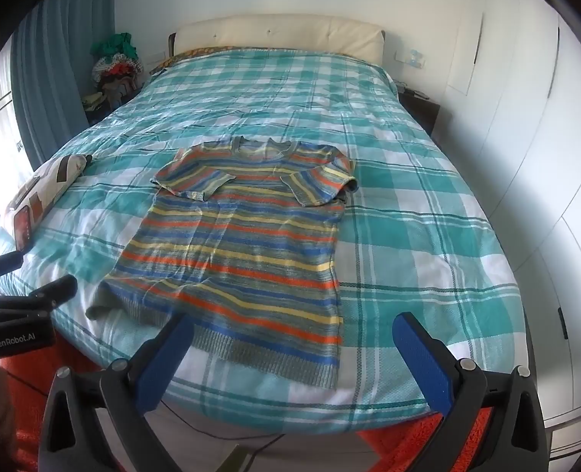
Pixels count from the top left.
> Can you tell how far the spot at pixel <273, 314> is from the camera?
That's 27.3 cm.
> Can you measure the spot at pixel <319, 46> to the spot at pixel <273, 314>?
Roughly 174.5 cm in a straight line.
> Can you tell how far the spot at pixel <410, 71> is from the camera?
About 140.6 cm from the camera.
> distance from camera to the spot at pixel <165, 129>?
It's about 69.2 cm away.
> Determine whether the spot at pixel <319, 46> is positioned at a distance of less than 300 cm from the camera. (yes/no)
yes
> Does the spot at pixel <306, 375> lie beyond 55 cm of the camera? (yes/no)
no
